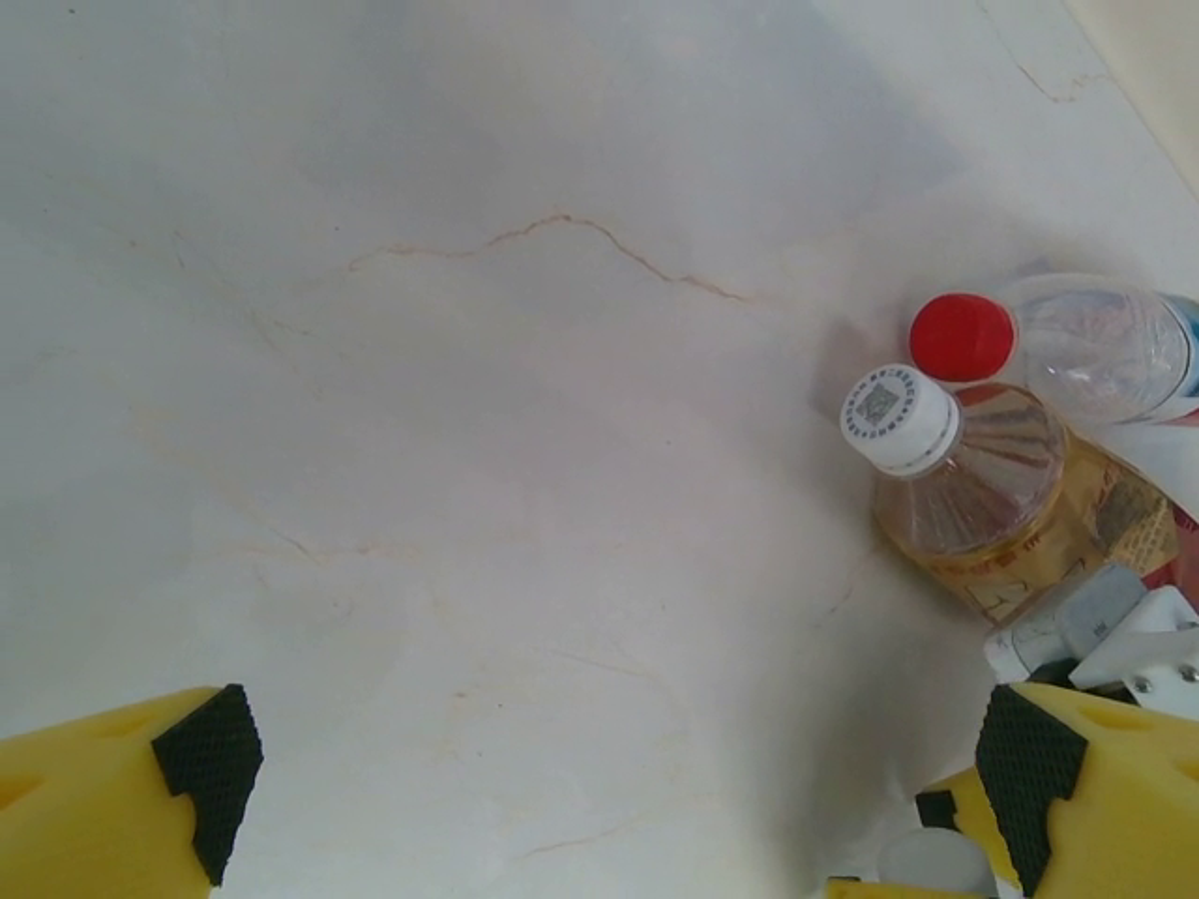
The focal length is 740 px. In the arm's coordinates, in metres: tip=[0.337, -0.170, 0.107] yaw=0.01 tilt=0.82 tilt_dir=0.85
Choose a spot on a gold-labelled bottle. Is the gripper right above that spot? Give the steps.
Gold-labelled bottle: pixel (993, 497)
Spot straight below the gripper: (380, 647)
Error right in the image ≈ 0.169 m
Error up in the image ≈ 0.036 m
Image right, in the arm's axes = (cos(yaw), sin(yaw)) = (cos(0.01), sin(0.01)) = (1.000, 0.010)
Image up, in the arm's axes = (-sin(yaw), cos(yaw)) = (-0.010, 1.000)
Move = error right × image right + error up × image up = 0.169 × (1.000, 0.010) + 0.036 × (-0.010, 1.000) = (0.169, 0.038) m
New position = tip + move = (0.337, -0.170) + (0.169, 0.038) = (0.506, -0.132) m
Length of the move = √(0.169² + 0.038²) = 0.173 m
Lined up (within 0.02 m)? 0.173 ≥ 0.02, so no
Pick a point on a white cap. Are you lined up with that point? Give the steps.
White cap: pixel (902, 420)
Spot straight below the gripper: (380, 647)
Error right in the image ≈ 0.136 m
Error up in the image ≈ 0.058 m
Image right, in the arm's axes = (cos(yaw), sin(yaw)) = (cos(0.01), sin(0.01)) = (1.000, 0.010)
Image up, in the arm's axes = (-sin(yaw), cos(yaw)) = (-0.010, 1.000)
Move = error right × image right + error up × image up = 0.136 × (1.000, 0.010) + 0.058 × (-0.010, 1.000) = (0.135, 0.059) m
New position = tip + move = (0.337, -0.170) + (0.135, 0.059) = (0.472, -0.111) m
Length of the move = √(0.135² + 0.059²) = 0.147 m
Lined up (within 0.02 m)? 0.147 ≥ 0.02, so no
